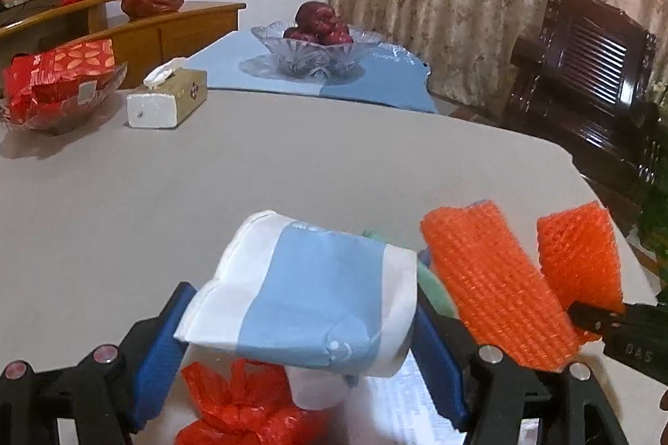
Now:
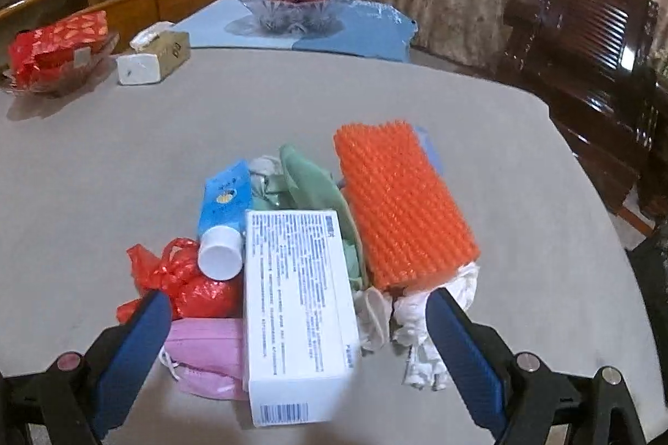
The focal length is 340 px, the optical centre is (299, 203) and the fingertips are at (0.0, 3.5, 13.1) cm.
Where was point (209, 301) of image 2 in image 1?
[301, 433]
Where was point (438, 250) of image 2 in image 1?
[547, 352]
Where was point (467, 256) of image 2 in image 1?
[570, 352]
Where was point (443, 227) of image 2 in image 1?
[550, 328]
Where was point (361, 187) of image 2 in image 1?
[462, 287]
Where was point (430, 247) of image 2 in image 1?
[539, 351]
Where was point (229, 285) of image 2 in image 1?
[323, 414]
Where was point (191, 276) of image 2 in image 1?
[276, 407]
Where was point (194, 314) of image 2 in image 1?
out of view
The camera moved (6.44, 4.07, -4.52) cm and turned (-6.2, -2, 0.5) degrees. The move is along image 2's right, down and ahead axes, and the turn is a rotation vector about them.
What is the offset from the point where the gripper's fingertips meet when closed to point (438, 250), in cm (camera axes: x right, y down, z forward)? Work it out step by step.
In image 1: (547, 352)
Lens distortion: too large to triangulate
Depth by eye ≈ 19.3 cm
Right of the camera ≈ 8.5 cm
Down from the camera ≈ 2.9 cm
From the fingertips = (right, down, depth) − fingertips = (8.5, 2.9, 19.3) − (0.0, 3.5, 13.1) = (8.5, -0.6, 6.2) cm
Is that point where the fingertips would close? no
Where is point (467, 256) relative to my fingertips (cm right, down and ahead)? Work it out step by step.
In image 1: (570, 352)
Lens distortion: too large to triangulate
Depth by eye ≈ 18.7 cm
Right of the camera ≈ 10.2 cm
Down from the camera ≈ 3.2 cm
From the fingertips = (right, down, depth) − fingertips = (10.2, 3.2, 18.7) − (0.0, 3.5, 13.1) = (10.2, -0.3, 5.6) cm
Is that point where the fingertips would close? no
